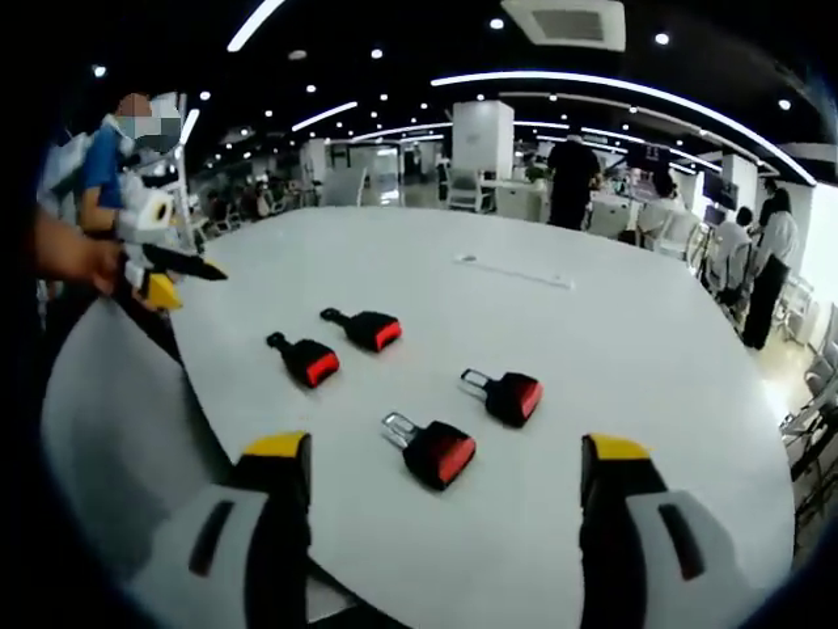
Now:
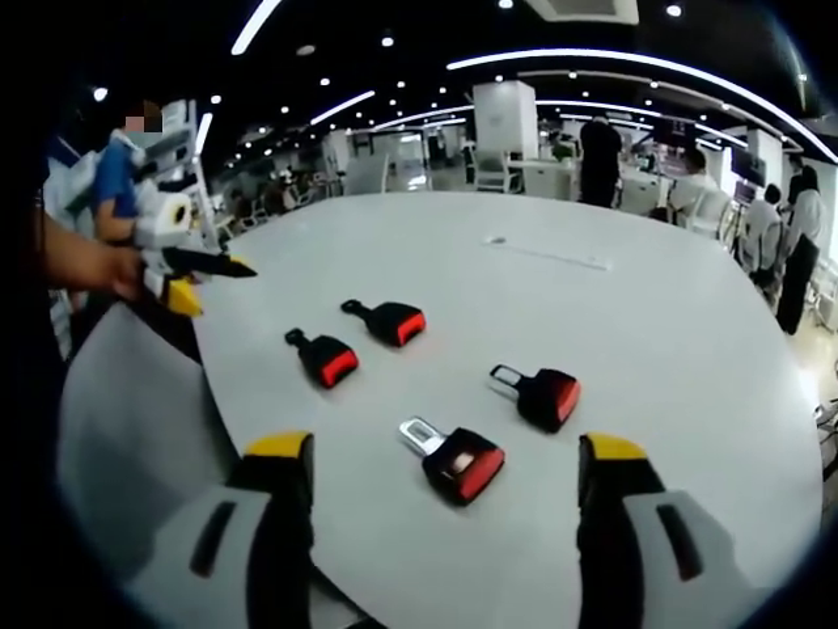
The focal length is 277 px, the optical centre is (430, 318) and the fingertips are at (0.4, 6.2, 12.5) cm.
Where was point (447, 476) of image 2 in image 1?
[425, 464]
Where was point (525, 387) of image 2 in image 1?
[492, 388]
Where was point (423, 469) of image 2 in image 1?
[403, 459]
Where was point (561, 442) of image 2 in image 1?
[525, 435]
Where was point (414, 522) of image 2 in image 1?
[396, 508]
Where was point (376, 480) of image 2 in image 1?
[361, 470]
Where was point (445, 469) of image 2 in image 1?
[424, 458]
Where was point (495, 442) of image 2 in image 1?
[467, 433]
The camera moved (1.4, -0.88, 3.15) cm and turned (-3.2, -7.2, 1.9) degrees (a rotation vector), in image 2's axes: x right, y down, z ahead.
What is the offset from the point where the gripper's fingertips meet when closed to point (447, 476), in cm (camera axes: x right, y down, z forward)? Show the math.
In image 1: (425, 464)
Lens distortion: too large to triangulate
Depth by eye ≈ 17.2 cm
Right of the camera ≈ 1.1 cm
Down from the camera ≈ 11.0 cm
Offset = (right, down, depth) − fingertips = (1.1, 11.0, 17.2) − (0.4, 6.2, 12.5) = (0.7, 4.8, 4.7) cm
Would the fingertips close on that exact spot? no
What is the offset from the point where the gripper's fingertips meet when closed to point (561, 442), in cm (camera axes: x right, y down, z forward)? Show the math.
In image 1: (525, 435)
Lens distortion: too large to triangulate
Depth by eye ≈ 20.4 cm
Right of the camera ≈ 11.3 cm
Down from the camera ≈ 10.7 cm
Offset = (right, down, depth) − fingertips = (11.3, 10.7, 20.4) − (0.4, 6.2, 12.5) = (10.9, 4.5, 7.9) cm
Would the fingertips close on that exact spot? no
